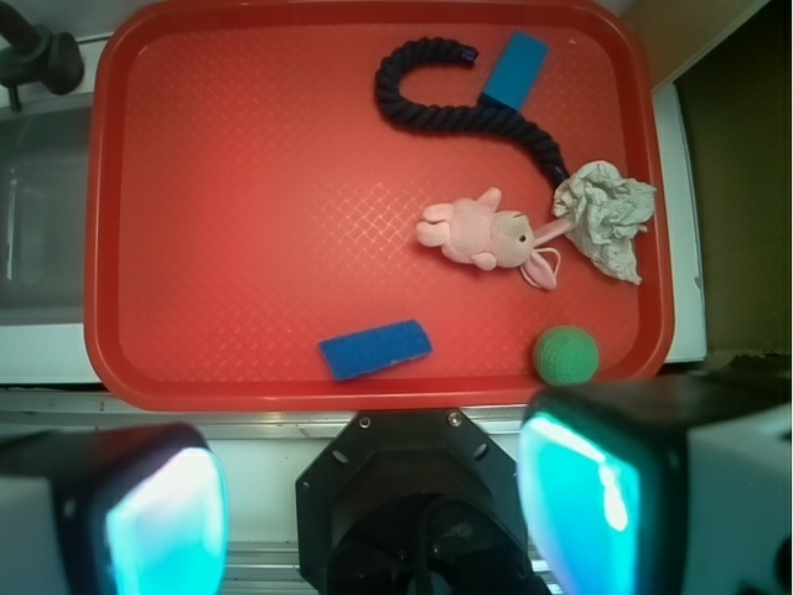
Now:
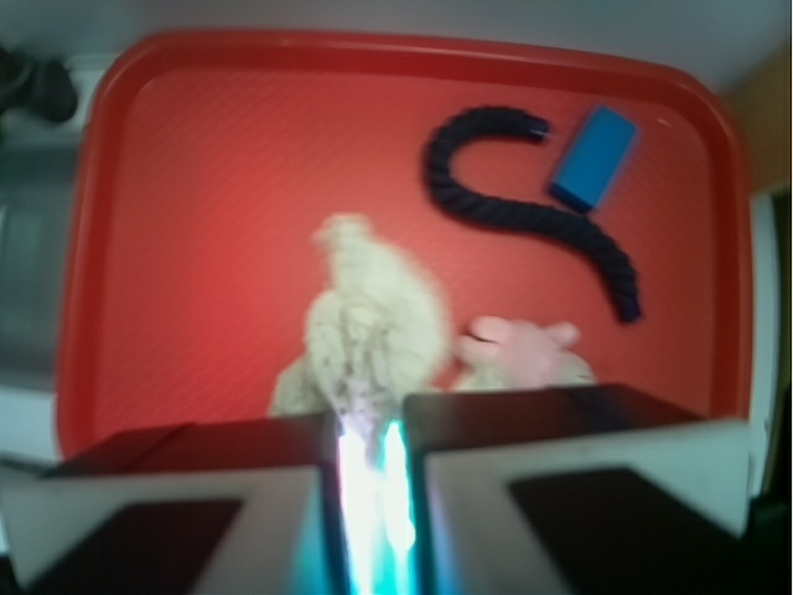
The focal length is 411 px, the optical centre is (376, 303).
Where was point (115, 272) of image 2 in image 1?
[130, 199]
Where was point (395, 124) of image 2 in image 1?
[352, 60]
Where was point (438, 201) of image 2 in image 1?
[389, 115]
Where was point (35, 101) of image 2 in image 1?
[50, 68]
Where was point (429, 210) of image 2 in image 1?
[384, 126]
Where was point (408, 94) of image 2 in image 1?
[360, 36]
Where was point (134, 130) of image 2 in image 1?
[136, 86]
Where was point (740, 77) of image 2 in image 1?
out of view
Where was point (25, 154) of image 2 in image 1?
[40, 119]
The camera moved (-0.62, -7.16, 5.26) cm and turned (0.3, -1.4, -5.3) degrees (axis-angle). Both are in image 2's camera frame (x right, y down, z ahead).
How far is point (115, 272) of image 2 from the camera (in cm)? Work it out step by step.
Same point in image 1: (130, 199)
Lens distortion: too large to triangulate
Depth by eye ≈ 24.4 cm
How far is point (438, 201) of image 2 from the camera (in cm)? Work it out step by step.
Same point in image 1: (389, 115)
Lens distortion: small
Without the rotation = (389, 115) rotated by (-0.3, 1.4, 5.3) degrees = (416, 120)
Parallax in y = 120 - 201 = -81 px
Pixels from centre = 120 - 303 = -183 px
Depth = (focal length * move down - pixels from centre * move ahead) / parallax = (411 * (-7.16) - (-183) * 5.26) / (-81) = (-2942.76 - (-962.58)) / (-81) = -1980.18 / (-81) = 24.4 cm
